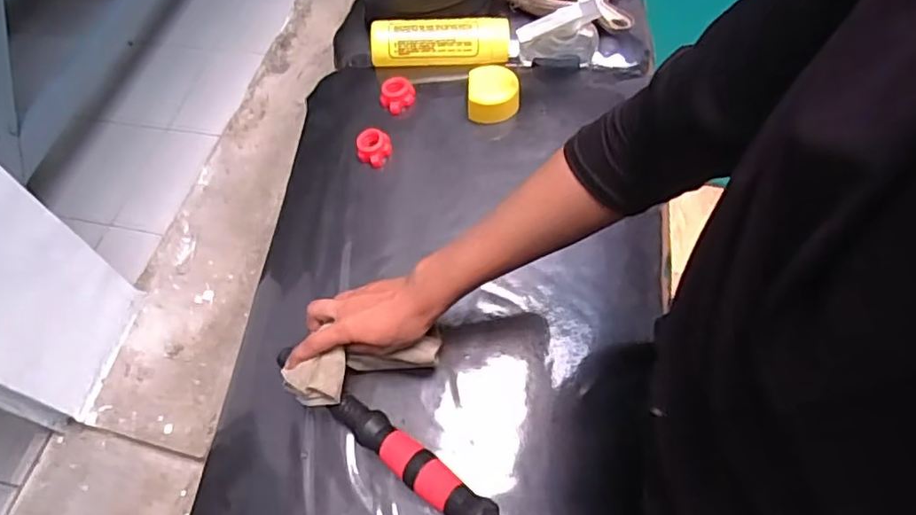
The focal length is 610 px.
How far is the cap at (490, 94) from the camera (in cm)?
72.6
